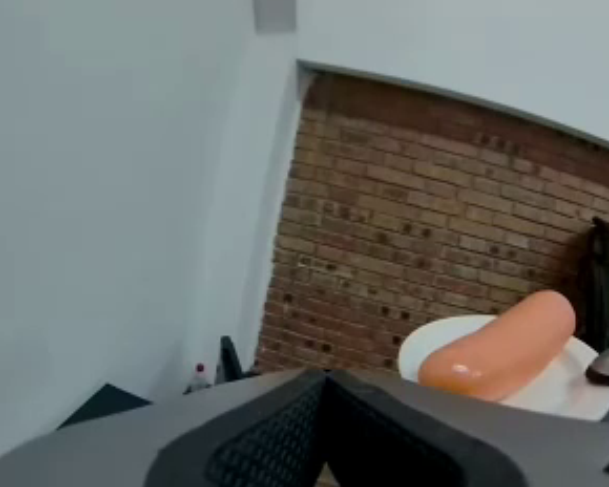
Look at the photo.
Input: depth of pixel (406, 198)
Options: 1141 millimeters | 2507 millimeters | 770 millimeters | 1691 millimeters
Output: 1141 millimeters
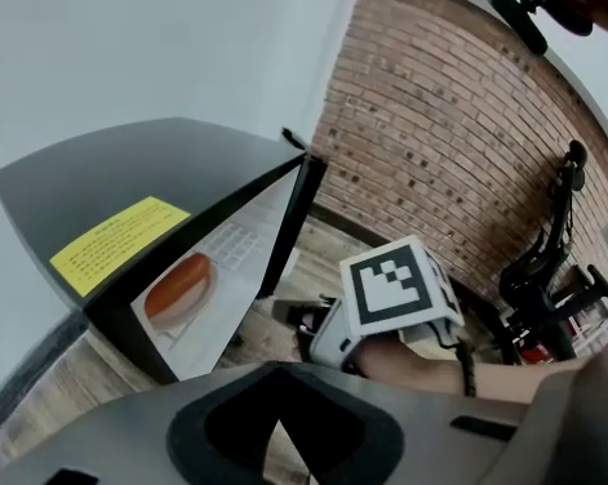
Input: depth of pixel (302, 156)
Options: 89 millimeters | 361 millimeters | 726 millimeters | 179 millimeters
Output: 361 millimeters
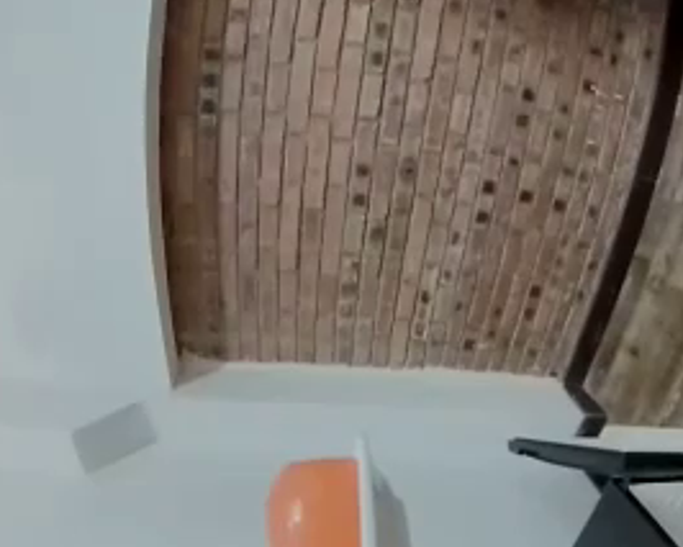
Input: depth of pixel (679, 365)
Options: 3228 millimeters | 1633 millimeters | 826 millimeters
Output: 826 millimeters
